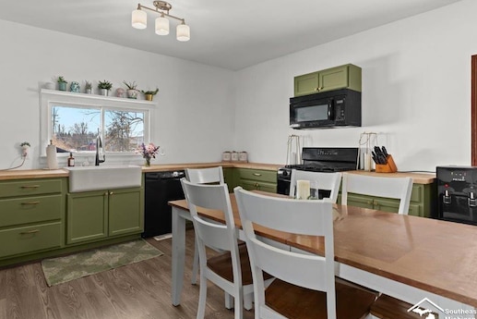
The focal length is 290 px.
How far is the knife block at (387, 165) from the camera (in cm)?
304.1
